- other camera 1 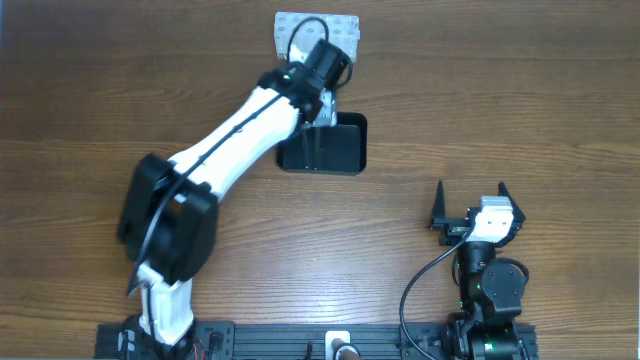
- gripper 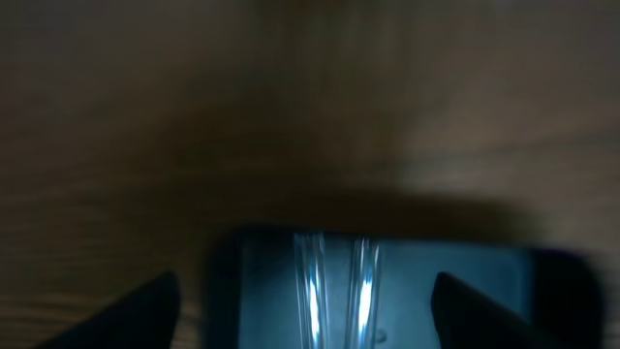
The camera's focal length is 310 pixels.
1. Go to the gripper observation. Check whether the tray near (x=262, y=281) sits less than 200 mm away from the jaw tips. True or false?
true
